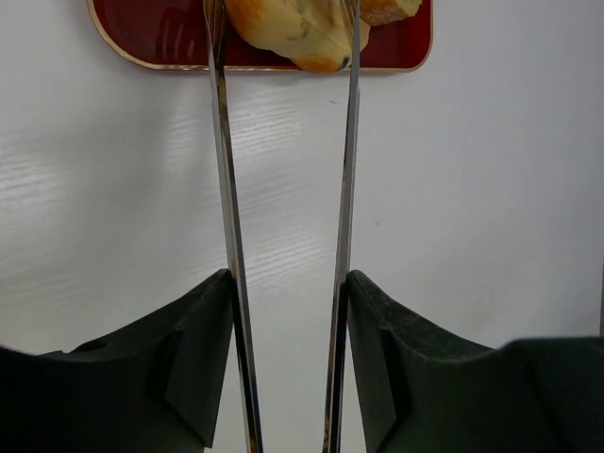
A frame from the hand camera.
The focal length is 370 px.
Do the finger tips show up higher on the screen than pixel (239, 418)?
yes
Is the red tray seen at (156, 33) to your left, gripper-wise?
yes
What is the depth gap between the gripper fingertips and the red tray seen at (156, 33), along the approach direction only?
12.9 cm
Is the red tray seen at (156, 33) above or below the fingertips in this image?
above
